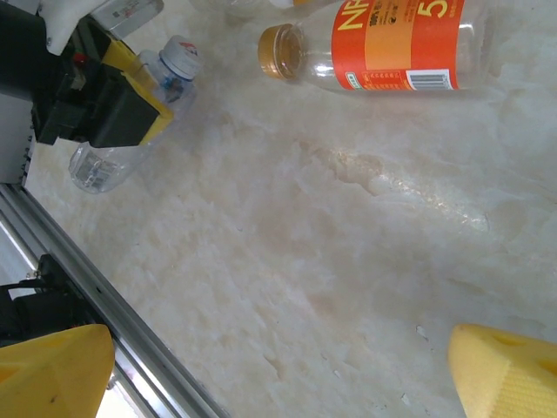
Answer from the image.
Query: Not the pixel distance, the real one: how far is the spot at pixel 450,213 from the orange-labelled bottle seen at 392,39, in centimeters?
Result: 12.1 cm
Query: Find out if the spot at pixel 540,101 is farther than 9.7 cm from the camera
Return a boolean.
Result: True
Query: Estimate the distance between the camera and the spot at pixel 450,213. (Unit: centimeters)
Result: 23.6 cm
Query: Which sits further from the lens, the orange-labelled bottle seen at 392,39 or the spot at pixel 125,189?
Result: The spot at pixel 125,189
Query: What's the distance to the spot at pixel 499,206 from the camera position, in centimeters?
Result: 22.0 cm
